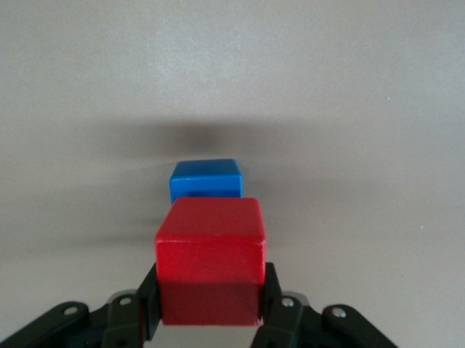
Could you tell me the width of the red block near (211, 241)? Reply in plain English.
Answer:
Maybe 0.049 metres.
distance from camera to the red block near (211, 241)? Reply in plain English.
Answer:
Maybe 0.125 metres.
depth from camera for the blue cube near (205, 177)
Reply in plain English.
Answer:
Roughly 0.190 metres from the viewpoint.
